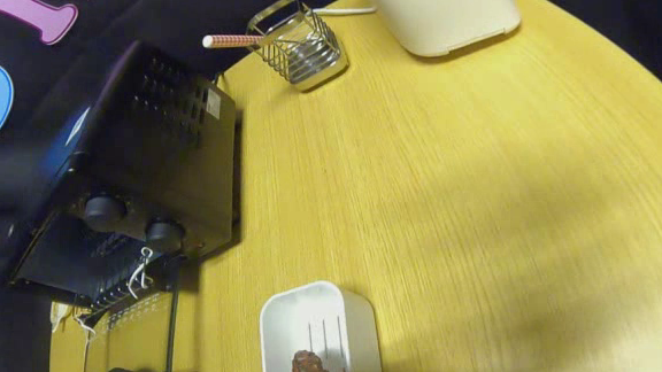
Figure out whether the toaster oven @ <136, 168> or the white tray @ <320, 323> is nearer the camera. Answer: the white tray
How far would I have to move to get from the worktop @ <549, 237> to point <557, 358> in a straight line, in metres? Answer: approx. 0.083 m
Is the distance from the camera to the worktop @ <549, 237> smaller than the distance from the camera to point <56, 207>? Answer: yes
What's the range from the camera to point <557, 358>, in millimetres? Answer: approx. 155 mm
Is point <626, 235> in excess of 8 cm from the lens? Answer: yes
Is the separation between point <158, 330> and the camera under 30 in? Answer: yes
